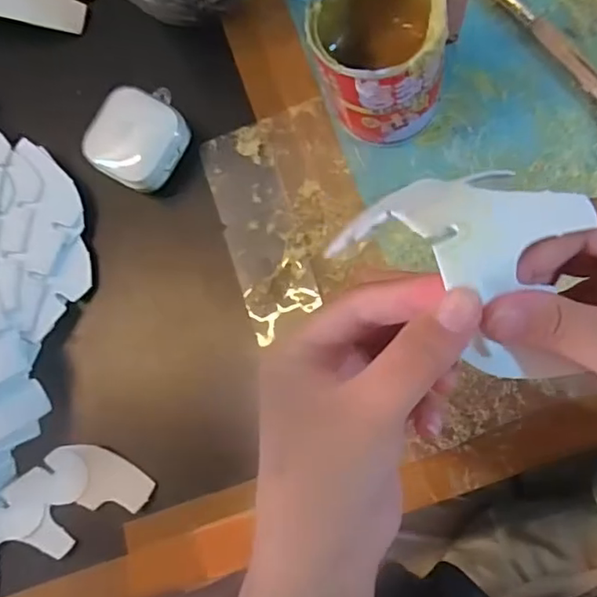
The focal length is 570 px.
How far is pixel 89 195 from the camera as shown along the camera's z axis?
378 mm

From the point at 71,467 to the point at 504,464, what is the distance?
0.811 ft

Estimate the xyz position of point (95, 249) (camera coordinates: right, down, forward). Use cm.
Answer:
(-12.1, -2.8, 37.3)

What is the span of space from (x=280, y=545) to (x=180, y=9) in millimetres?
322

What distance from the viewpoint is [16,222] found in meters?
0.369

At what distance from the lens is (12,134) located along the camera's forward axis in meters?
0.388

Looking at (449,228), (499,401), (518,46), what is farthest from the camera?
(518,46)

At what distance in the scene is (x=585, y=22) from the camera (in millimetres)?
319

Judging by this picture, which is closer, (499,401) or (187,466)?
(499,401)

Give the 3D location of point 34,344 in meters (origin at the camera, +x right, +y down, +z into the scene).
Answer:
(-0.152, 0.029, 0.358)

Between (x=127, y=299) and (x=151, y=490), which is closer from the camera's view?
(x=151, y=490)

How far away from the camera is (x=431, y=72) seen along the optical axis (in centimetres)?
28.5

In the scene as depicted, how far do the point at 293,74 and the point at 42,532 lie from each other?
0.310m

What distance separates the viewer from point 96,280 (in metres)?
0.370

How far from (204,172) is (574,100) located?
0.219 metres

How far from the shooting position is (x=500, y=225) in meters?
0.173

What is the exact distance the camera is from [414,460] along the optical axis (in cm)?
29.8

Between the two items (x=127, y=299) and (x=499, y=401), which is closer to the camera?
(x=499, y=401)

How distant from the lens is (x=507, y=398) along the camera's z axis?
0.294 meters

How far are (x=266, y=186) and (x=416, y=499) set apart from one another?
0.656ft

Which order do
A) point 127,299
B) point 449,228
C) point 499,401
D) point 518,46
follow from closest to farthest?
point 449,228 → point 499,401 → point 518,46 → point 127,299

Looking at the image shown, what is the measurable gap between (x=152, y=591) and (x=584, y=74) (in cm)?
38.4

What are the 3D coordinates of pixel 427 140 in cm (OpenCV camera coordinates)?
(7.7, -9.0, 33.1)
